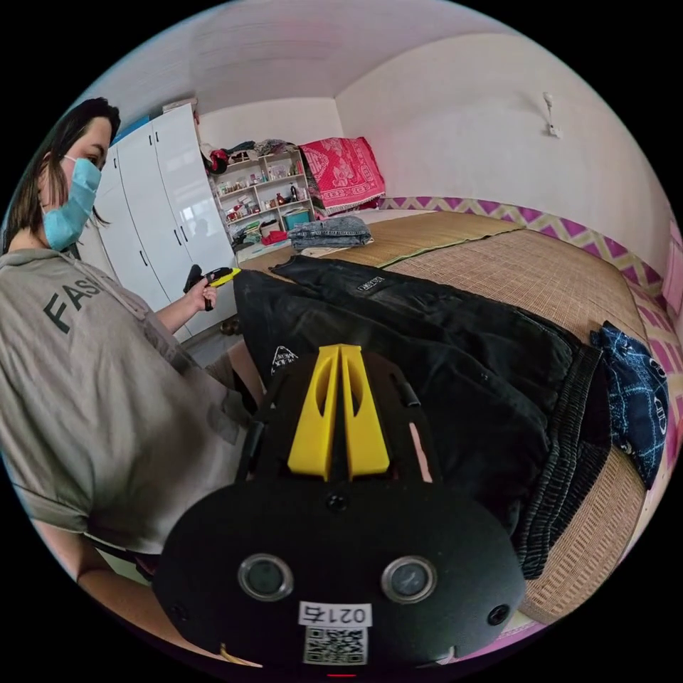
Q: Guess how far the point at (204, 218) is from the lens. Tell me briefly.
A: Looks like 7.9 ft.
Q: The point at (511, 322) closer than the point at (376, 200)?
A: yes
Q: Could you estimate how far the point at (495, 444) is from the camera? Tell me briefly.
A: 0.8 ft or so.
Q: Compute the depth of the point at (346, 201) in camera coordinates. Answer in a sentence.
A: It's 11.0 ft away.
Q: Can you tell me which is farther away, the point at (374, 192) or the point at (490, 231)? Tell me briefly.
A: Farther: the point at (374, 192)
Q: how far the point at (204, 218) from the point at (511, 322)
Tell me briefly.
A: 12.9 ft or so.
